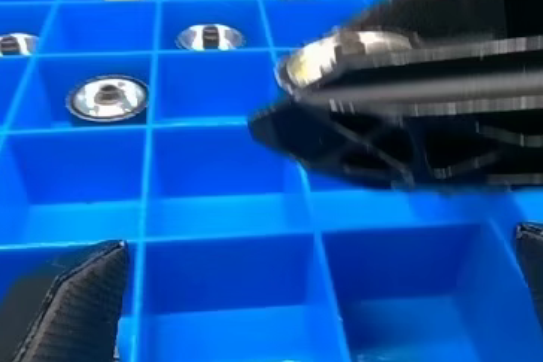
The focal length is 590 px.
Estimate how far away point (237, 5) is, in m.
0.278
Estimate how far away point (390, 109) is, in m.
0.101
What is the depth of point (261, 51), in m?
0.248
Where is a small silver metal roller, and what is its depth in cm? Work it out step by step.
Location: (105, 100)
Edges: (67, 99), (146, 99)
Size in the image = 146 - 67 = 79 px
Real size ≈ 3.2 cm
Distance = focal length · real size / size in the image = 590 · 3.2 / 79 = 23.9 cm
